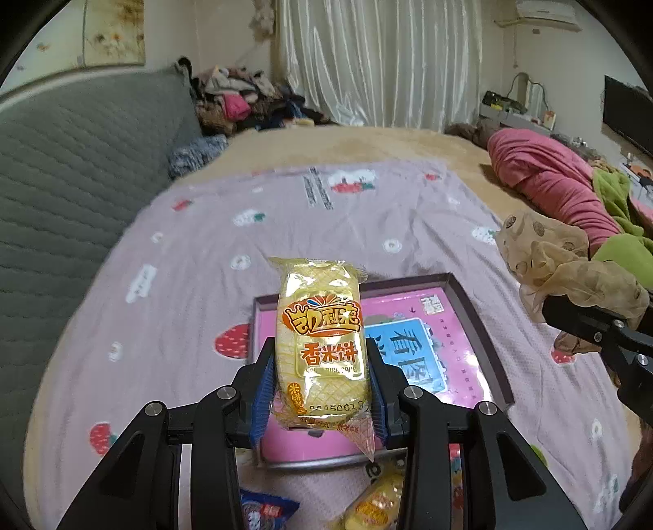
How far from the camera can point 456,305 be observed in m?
0.345

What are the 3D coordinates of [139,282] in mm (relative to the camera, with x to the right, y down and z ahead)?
(-358, 7, 399)

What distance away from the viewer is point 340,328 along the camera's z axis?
0.108 metres

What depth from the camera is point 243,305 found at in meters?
0.368

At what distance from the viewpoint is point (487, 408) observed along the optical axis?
63 mm

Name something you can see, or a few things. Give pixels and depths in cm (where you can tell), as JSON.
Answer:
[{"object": "blue packet", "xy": [265, 510]}, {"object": "grey quilted headboard", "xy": [74, 171]}, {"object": "yellow rice cracker packet", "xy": [320, 343], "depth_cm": 10.3}, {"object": "lilac strawberry-print sheet", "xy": [367, 212], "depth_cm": 52.7}]

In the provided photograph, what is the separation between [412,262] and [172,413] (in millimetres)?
408

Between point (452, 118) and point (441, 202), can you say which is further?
point (452, 118)

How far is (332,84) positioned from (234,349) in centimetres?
233.1

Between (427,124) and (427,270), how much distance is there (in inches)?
101.82

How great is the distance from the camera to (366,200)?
0.567 m

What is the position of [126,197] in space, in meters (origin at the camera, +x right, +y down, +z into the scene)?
(-0.649, -0.270, 0.614)

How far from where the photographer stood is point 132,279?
0.404m

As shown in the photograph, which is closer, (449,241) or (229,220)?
(449,241)

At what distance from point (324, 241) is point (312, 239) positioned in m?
0.022

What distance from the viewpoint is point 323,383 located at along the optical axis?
0.092m

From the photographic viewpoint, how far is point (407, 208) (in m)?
0.533
